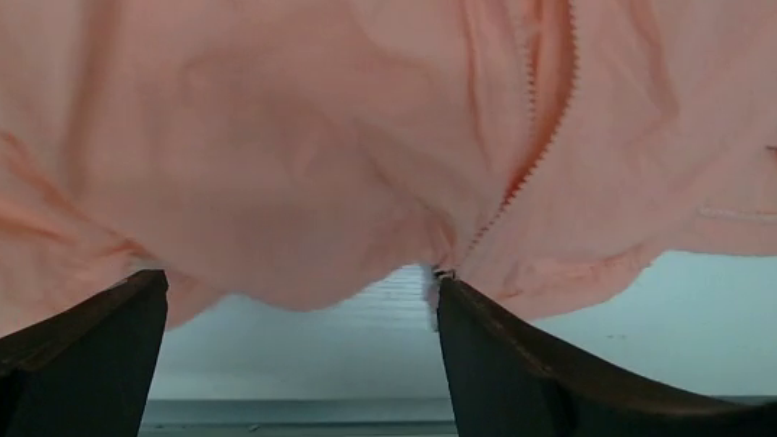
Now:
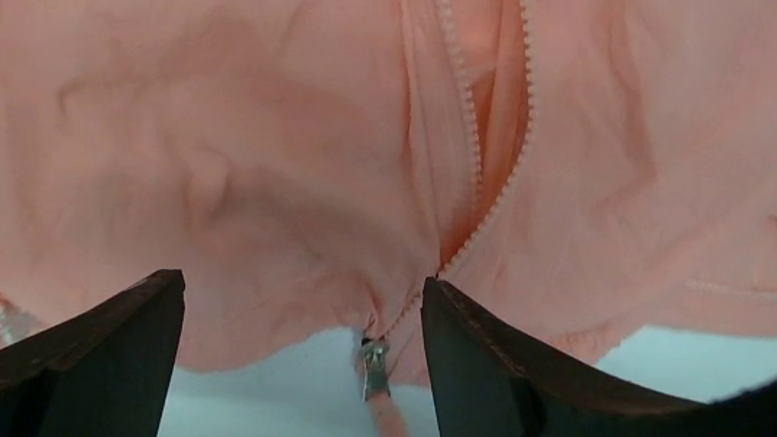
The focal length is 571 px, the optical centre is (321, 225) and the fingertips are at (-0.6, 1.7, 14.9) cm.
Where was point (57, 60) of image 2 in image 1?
[181, 38]
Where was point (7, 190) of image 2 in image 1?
[143, 153]
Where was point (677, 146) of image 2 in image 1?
[693, 87]
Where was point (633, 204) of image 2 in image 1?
[658, 139]
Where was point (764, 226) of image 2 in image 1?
[764, 155]
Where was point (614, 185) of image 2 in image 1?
[642, 124]
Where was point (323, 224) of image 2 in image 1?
[404, 171]
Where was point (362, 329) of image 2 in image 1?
[435, 263]
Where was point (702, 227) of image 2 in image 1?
[713, 158]
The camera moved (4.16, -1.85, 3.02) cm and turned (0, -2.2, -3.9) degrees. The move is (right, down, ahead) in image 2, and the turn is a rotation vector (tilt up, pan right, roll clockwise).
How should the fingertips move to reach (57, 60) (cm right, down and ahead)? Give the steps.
Same point in image 1: (181, 38)
Lens distortion: small
Corrected for the turn = (181, 38) rotated by (0, 2.2, 3.9) degrees = (217, 31)
Parallax in x = 217 − 57 = 160 px
Pixels from centre = 217 − 321 = -104 px
Depth = (focal length × move right − pixels from centre × move ahead) ÷ parallax = (571 × 4.16 − (-104) × 3.02) ÷ 160 = (2375.36 − (-314.08)) ÷ 160 = 2689.44 ÷ 160 = 16.8 cm
Right of the camera = (x − centre x) × depth ÷ focal length = (57 − 321) × 16.8 ÷ 571 = -7.8 cm
Down from the camera = (y − centre y) × depth ÷ focal length = (60 − 225) × 16.8 ÷ 571 = -4.9 cm
From the fingertips = (right, down, depth) − fingertips = (-7.8, -4.9, 16.8) − (-0.6, 1.7, 14.9) = (-7.2, -6.6, 1.9) cm
Between the fingers? no
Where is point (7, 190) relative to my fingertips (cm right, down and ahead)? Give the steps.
Same point in image 1: (143, 153)
Lens distortion: small
Corrected for the turn = (143, 153) rotated by (0, 2.2, 3.9) degrees = (172, 143)
Parallax in x = 172 − 7 = 165 px
Pixels from centre = 172 − 321 = -149 px
Depth = (focal length × move right − pixels from centre × move ahead) ÷ parallax = (571 × 4.16 − (-149) × 3.02) ÷ 165 = (2375.36 − (-449.98)) ÷ 165 = 2825.34 ÷ 165 = 17.1 cm
Right of the camera = (x − centre x) × depth ÷ focal length = (7 − 321) × 17.1 ÷ 571 = -9.4 cm
Down from the camera = (y − centre y) × depth ÷ focal length = (190 − 225) × 17.1 ÷ 571 = -1.0 cm
From the fingertips = (right, down, depth) − fingertips = (-9.4, -1.0, 17.1) − (-0.6, 1.7, 14.9) = (-8.8, -2.7, 2.2) cm
Between the fingers? no
